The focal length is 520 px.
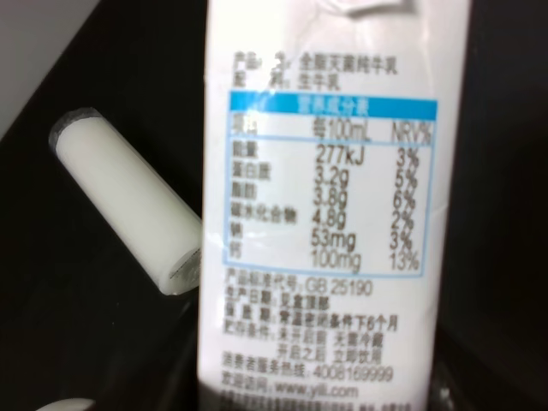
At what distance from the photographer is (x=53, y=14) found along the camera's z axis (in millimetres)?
493

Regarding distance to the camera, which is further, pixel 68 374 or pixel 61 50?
pixel 61 50

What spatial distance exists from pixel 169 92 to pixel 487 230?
0.28 metres

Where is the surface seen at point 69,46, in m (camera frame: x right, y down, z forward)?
(-0.202, -0.157, 0.508)

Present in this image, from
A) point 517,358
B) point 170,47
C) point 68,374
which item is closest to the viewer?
point 517,358

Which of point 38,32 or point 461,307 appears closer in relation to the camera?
point 461,307

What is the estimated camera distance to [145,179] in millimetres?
373

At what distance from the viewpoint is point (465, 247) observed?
0.33 m

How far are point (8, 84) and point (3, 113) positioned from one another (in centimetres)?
2.8

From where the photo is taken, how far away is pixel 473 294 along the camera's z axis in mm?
317

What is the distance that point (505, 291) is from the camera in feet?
1.02

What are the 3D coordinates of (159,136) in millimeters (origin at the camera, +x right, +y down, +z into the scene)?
(-99, -60, 434)

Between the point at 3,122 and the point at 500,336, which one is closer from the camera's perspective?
the point at 500,336

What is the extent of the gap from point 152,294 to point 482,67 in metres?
0.28

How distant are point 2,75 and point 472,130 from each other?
412 mm

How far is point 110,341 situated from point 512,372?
0.26 meters

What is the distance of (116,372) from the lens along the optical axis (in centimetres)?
36.3

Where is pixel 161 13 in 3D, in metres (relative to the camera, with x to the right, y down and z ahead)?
(-0.110, -0.182, 0.488)

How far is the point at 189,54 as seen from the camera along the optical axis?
1.509 feet

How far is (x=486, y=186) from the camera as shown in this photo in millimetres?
328

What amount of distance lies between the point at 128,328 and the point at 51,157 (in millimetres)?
179

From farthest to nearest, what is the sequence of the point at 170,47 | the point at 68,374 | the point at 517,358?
1. the point at 170,47
2. the point at 68,374
3. the point at 517,358

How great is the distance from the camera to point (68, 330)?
15.24 inches
